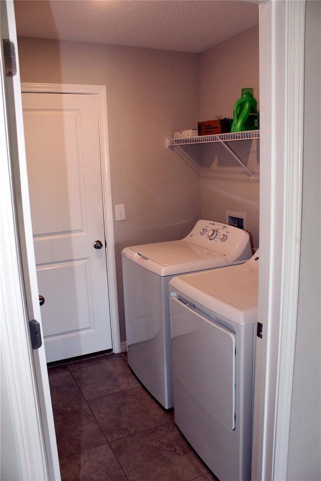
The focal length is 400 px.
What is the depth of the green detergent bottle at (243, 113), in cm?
251.8
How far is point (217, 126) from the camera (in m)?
2.720
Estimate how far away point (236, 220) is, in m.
2.965
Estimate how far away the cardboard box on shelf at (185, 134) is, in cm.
306.1
